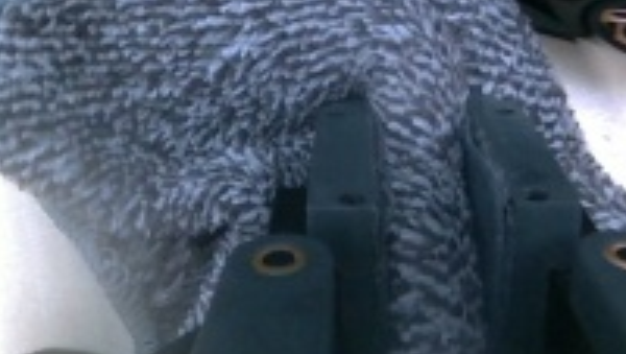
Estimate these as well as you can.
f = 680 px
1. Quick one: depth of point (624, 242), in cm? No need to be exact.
From the lens, point (624, 242) is about 7 centimeters away.
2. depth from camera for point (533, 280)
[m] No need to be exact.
Point (533, 280) is at a depth of 0.07 meters.
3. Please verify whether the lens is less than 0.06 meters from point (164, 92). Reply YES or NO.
NO
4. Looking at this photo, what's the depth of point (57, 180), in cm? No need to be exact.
The camera sees point (57, 180) at a depth of 9 centimeters.
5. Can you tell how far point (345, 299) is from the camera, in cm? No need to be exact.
Point (345, 299) has a depth from the camera of 7 centimeters.
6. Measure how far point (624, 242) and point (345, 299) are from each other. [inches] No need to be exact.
Going straight from point (624, 242) to point (345, 299) covers 1 inch.
